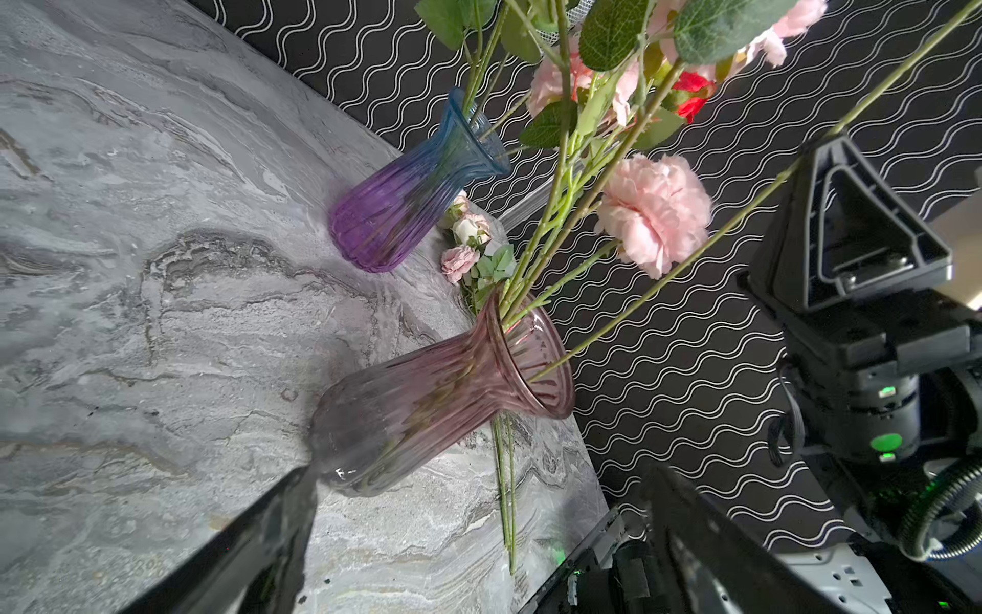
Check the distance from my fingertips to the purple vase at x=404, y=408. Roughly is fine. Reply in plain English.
Distance from the fingertips to the purple vase at x=404, y=408: 17 cm.
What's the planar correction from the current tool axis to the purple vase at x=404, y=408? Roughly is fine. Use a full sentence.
You'd move 6 cm to the left and 10 cm down.
